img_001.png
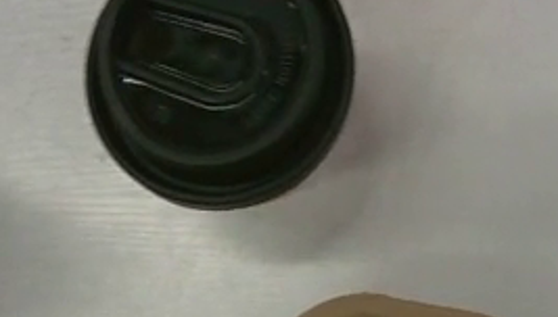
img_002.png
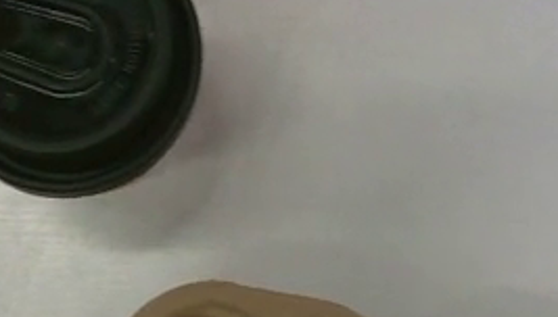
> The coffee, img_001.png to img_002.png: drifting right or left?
Left
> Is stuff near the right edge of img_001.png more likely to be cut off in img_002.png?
No
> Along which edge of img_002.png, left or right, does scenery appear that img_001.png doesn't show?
Right
